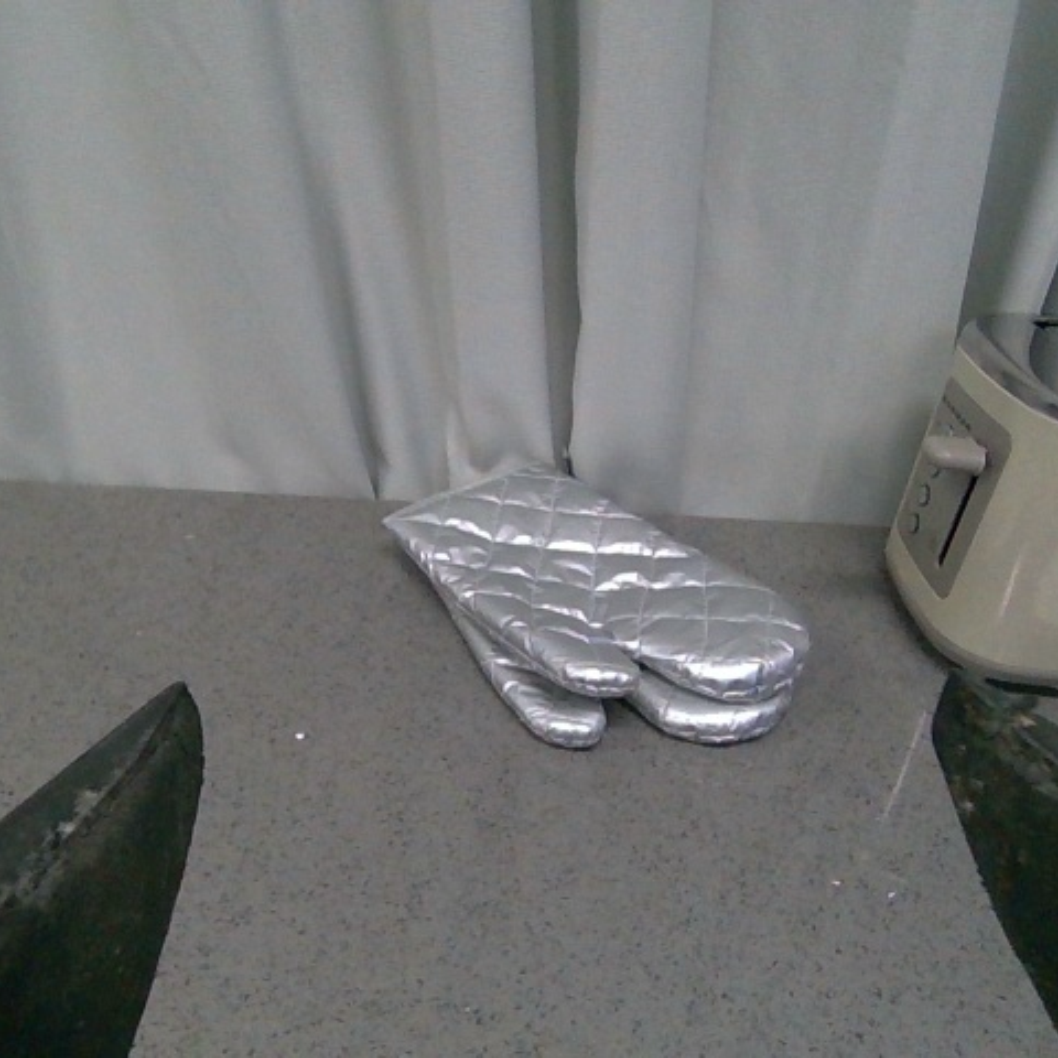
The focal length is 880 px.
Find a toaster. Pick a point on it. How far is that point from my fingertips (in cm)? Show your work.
Where the fingertips would meet: at (562, 701), depth ≈ 10.2 cm
Toaster: at (1034, 530), depth ≈ 47.7 cm
Ahead = object depth - fingertip depth = 47.7 - 10.2 = 37.5 cm
Right of the fingertips ≈ 29.7 cm
Down from the fingertips ≈ -2.5 cm
Total distance = √(ahead² + right² + down²) = √(37.5² + 29.7² + (-2.5)²) = 47.9 cm
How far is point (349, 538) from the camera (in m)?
0.661
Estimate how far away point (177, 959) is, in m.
0.374
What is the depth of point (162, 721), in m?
0.088
